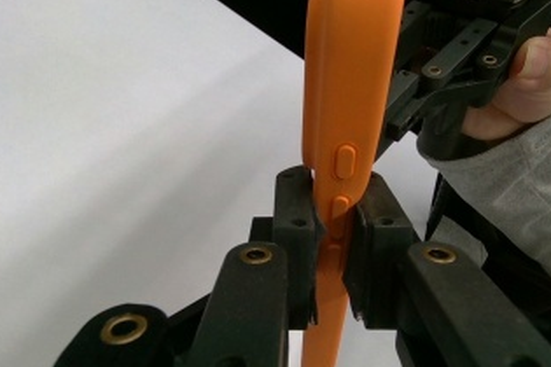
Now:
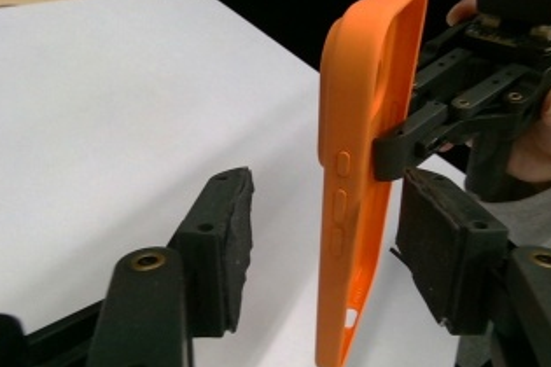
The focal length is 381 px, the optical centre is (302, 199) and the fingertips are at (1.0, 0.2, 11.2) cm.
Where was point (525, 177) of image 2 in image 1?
[479, 135]
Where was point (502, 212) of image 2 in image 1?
[456, 170]
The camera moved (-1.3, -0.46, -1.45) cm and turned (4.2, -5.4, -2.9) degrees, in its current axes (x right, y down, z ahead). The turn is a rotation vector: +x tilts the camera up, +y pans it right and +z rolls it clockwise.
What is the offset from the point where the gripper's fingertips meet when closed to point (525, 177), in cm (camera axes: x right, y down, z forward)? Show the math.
Match in image 1: (479, 135)
Lens distortion: small
Without the rotation = (479, 135) rotated by (-4.2, 5.4, 2.9) degrees = (525, 171)
Shift in y = 171 − 177 = -6 px, too small to triangulate
Depth ≈ 26.4 cm
Right of the camera ≈ 15.6 cm
Down from the camera ≈ -1.6 cm
Offset = (right, down, depth) − fingertips = (15.6, -1.6, 26.4) − (1.0, 0.2, 11.2) = (14.6, -1.8, 15.2) cm
Between the fingers? no
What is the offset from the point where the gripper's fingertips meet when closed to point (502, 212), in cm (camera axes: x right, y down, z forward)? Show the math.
Match in image 1: (456, 170)
Lens distortion: small
Without the rotation = (456, 170) rotated by (-4.2, 5.4, 2.9) degrees = (500, 206)
Shift in y = 206 − 212 = -6 px, too small to triangulate
Depth ≈ 28.8 cm
Right of the camera ≈ 15.3 cm
Down from the camera ≈ 1.0 cm
Offset = (right, down, depth) − fingertips = (15.3, 1.0, 28.8) − (1.0, 0.2, 11.2) = (14.3, 0.8, 17.6) cm
Between the fingers? no
